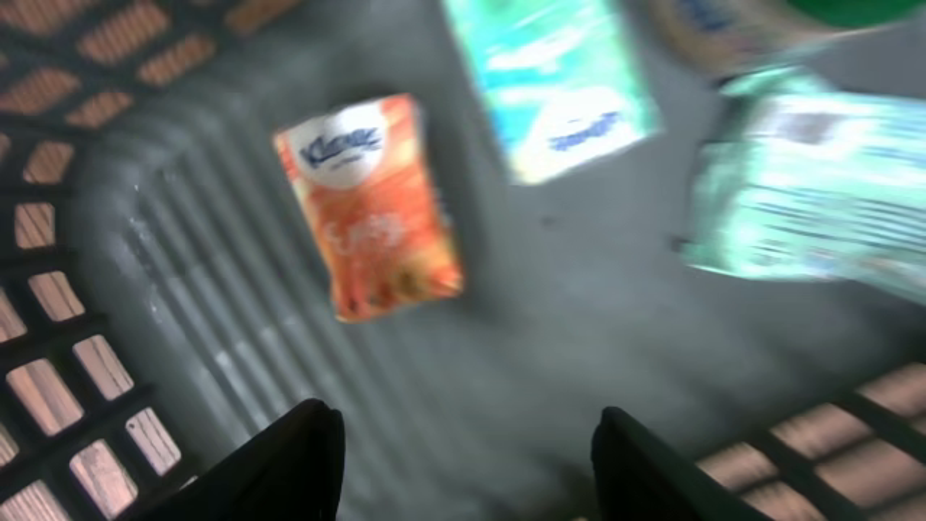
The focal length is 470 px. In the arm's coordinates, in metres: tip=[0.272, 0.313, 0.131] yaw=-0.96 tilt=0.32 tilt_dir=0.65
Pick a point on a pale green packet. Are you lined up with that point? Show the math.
Pale green packet: at (812, 185)
Where the gripper would land: (466, 308)
Offset right in the image ≈ 0.124 m
Offset up in the image ≈ 0.052 m
Image right, in the arm's axes = (cos(yaw), sin(yaw)) = (cos(-0.96), sin(-0.96)) = (0.574, -0.819)
Image up, in the arm's axes = (-sin(yaw), cos(yaw)) = (0.819, 0.574)
Move = offset right × image right + offset up × image up = 0.124 × (0.574, -0.819) + 0.052 × (0.819, 0.574) = (0.114, -0.072) m
Target = tip + move = (0.272, 0.313) + (0.114, -0.072) = (0.386, 0.241) m
Distance to move = √(0.114² + (-0.072)²) = 0.135 m
Lined up (within 0.02 m)? 0.135 ≥ 0.02, so no
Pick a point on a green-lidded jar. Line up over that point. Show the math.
Green-lidded jar: at (734, 35)
Where the gripper would land: (466, 308)
Offset right in the image ≈ 0.081 m
Offset up in the image ≈ 0.096 m
Image right, in the arm's axes = (cos(yaw), sin(yaw)) = (cos(-0.96), sin(-0.96)) = (0.574, -0.819)
Image up, in the arm's axes = (-sin(yaw), cos(yaw)) = (0.819, 0.574)
Move = offset right × image right + offset up × image up = 0.081 × (0.574, -0.819) + 0.096 × (0.819, 0.574) = (0.125, -0.011) m
Target = tip + move = (0.272, 0.313) + (0.125, -0.011) = (0.397, 0.302) m
Distance to move = √(0.125² + (-0.011)²) = 0.125 m
Lined up to begin with (within 0.02 m)? 0.125 ≥ 0.02, so no
